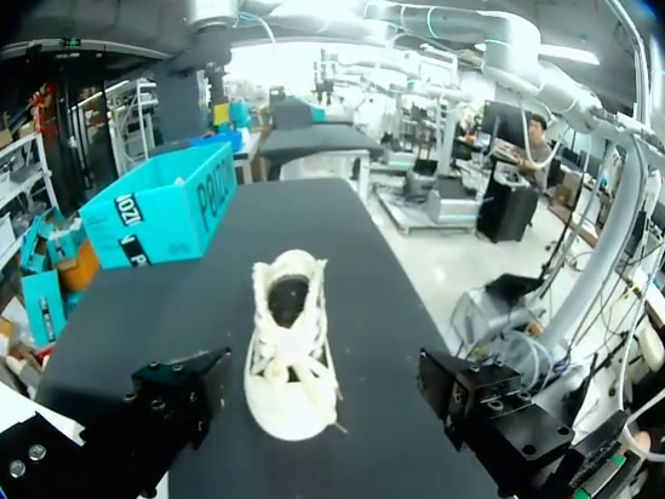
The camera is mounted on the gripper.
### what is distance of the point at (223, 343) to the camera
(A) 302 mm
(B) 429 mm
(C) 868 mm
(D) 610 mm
A

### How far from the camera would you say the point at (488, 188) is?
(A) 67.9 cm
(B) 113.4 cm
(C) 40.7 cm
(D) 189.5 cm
D

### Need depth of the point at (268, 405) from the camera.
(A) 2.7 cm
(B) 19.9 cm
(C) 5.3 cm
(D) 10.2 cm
B

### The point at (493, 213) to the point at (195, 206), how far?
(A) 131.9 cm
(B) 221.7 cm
B

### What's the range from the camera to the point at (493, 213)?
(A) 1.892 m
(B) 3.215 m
A

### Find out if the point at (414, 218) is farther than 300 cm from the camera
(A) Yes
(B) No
B

